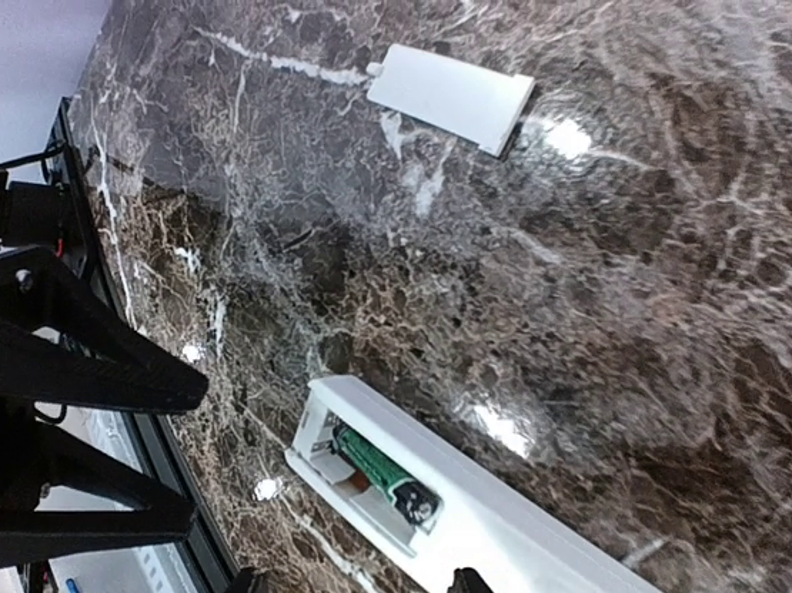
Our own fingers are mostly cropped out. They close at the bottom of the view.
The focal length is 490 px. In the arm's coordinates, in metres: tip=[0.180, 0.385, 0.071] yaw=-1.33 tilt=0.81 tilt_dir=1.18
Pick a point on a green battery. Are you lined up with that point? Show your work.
Green battery: at (407, 495)
Where the gripper would land, going straight down: (453, 534)
Gap right in the picture ≈ -0.017 m
Gap up in the picture ≈ 0.008 m
Picture right, in the arm's axes = (cos(yaw), sin(yaw)) = (cos(-1.33), sin(-1.33)) = (0.238, -0.971)
Picture up, in the arm's axes = (-sin(yaw), cos(yaw)) = (0.971, 0.238)
Move = gap right * picture right + gap up * picture up = -0.017 * (0.238, -0.971) + 0.008 * (0.971, 0.238) = (0.004, 0.018) m
New position = tip + move = (0.180, 0.385) + (0.004, 0.018) = (0.184, 0.403) m
Distance to move = sqrt(0.004^2 + 0.018^2) = 0.018 m
Lined up (within 0.02 m)? 0.018 < 0.02, so yes
